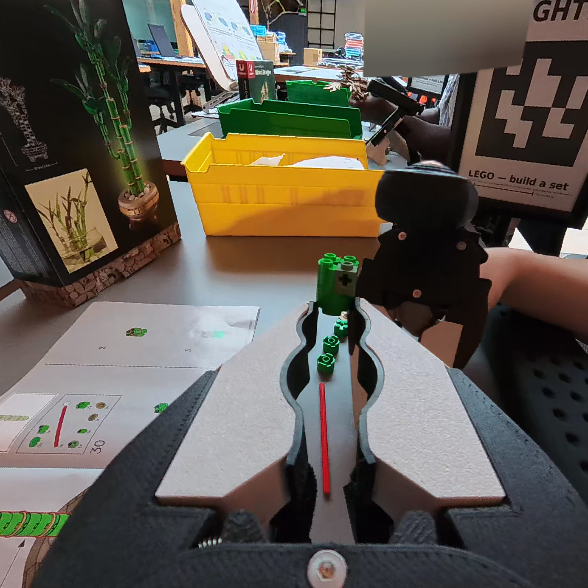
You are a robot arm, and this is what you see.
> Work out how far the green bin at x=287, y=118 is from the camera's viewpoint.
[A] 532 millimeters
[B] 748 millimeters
B
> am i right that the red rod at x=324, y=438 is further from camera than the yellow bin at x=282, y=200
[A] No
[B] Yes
A
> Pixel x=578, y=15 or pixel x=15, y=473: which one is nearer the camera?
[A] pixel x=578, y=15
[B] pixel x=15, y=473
B
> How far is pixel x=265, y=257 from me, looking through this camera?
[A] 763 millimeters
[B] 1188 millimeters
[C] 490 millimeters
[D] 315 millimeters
C
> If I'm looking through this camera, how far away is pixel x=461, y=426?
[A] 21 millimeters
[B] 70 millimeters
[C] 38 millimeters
B
